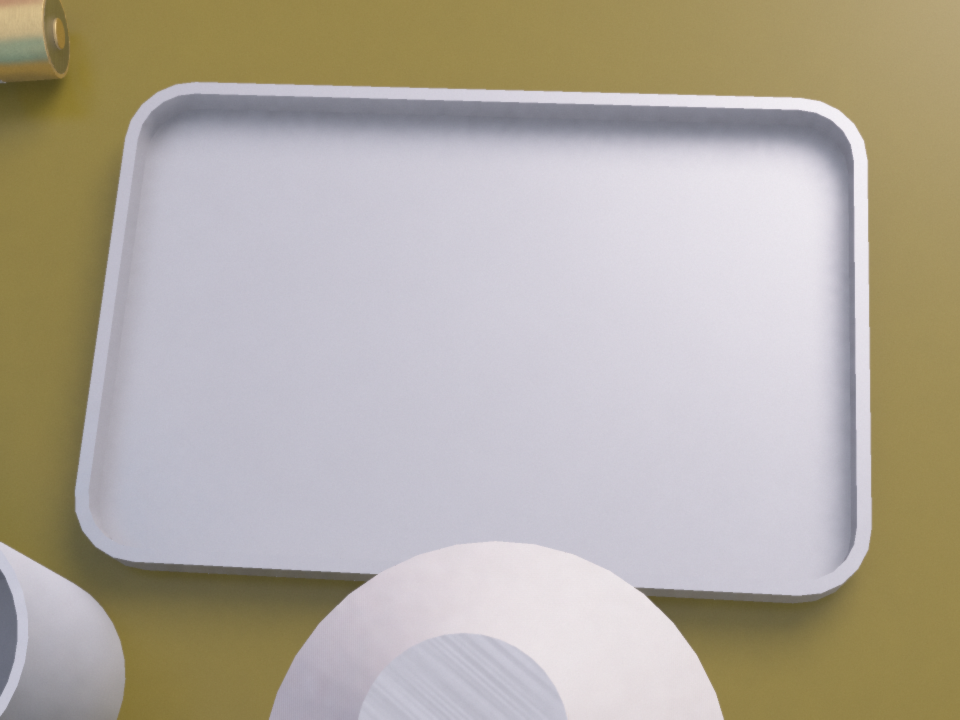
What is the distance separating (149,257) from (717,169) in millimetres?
209

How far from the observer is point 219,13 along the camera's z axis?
61.7 centimetres

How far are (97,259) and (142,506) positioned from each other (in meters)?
0.10

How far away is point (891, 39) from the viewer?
595 mm

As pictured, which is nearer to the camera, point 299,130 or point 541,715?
point 541,715

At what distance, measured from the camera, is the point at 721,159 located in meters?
0.58

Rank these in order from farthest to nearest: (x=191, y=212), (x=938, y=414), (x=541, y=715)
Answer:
(x=191, y=212)
(x=938, y=414)
(x=541, y=715)

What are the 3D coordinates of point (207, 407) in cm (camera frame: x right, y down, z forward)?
(-9.6, 1.7, 56.5)

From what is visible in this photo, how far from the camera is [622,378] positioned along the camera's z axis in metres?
0.56

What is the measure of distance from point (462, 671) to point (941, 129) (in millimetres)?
416

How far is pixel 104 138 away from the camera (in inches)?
23.75

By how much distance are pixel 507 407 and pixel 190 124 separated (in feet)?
0.54

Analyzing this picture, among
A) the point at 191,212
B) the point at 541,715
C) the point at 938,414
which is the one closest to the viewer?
the point at 541,715

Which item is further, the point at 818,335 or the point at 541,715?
the point at 818,335

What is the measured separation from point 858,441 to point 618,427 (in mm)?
81

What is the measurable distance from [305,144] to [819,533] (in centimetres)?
23.3

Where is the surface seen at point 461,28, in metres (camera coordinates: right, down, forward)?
(-0.007, -0.126, 0.608)

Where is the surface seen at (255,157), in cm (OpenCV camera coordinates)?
(-8.3, -7.5, 59.3)

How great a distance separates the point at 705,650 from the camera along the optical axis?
53.0 centimetres

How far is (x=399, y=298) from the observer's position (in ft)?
1.88

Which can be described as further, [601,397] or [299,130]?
[299,130]

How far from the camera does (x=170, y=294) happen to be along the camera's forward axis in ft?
1.90

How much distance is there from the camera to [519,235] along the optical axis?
577 millimetres
